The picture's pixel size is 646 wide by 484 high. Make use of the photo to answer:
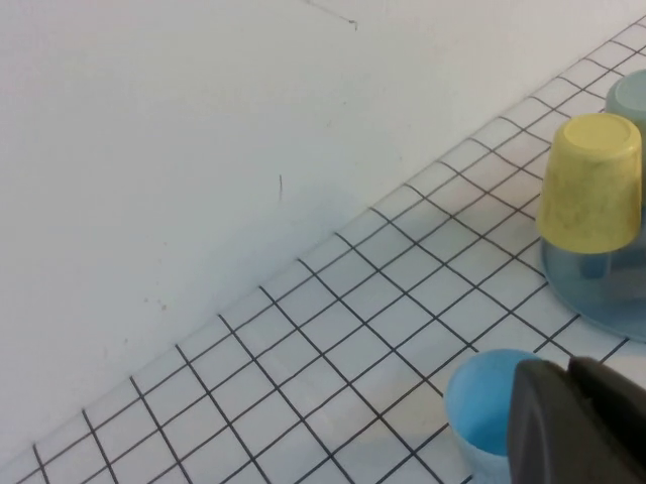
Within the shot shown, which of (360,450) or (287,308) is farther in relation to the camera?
(287,308)

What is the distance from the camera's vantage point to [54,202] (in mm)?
457

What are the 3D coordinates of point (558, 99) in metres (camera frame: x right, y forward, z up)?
(0.291, 0.747, 0.184)

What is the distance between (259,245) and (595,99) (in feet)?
1.446

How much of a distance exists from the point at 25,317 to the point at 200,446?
179 mm

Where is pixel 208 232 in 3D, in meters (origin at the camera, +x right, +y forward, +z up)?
(-0.102, 0.563, 0.017)

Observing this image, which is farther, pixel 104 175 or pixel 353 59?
pixel 353 59

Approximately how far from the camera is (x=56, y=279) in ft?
1.621

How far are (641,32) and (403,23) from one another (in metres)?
0.421

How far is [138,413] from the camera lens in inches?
22.06

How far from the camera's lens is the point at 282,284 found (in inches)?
25.06

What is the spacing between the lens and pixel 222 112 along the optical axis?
1.631 feet

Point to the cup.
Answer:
(482,404)

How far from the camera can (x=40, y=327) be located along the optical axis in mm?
509

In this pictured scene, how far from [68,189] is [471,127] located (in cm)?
44.6

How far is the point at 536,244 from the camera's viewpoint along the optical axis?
0.600 m

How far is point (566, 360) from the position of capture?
1.663 ft

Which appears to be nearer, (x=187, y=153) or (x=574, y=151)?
(x=574, y=151)
